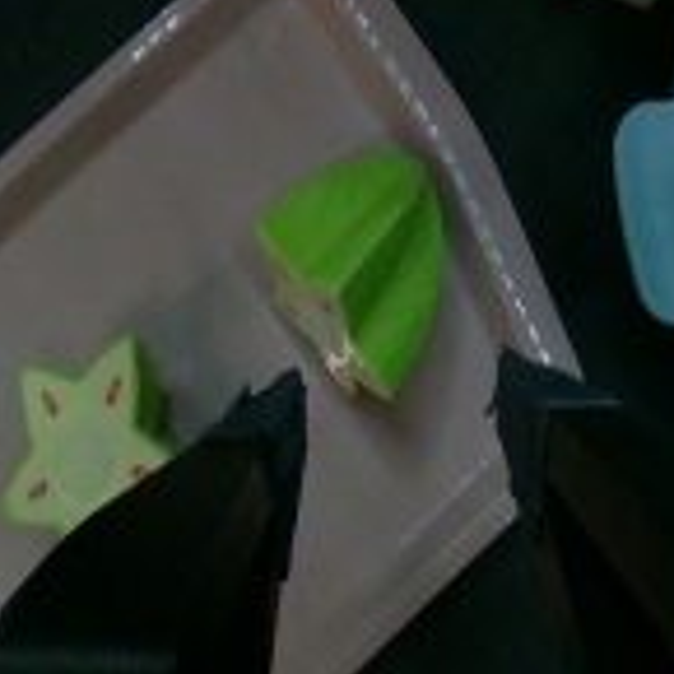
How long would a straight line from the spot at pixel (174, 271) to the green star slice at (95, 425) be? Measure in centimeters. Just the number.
5

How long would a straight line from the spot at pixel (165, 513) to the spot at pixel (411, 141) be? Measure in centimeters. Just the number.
14

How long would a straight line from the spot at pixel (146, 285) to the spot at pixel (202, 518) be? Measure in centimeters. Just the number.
13

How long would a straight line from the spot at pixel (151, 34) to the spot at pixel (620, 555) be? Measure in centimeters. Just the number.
17

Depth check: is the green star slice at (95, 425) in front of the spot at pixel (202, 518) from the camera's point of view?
No

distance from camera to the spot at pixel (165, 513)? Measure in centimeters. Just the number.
9

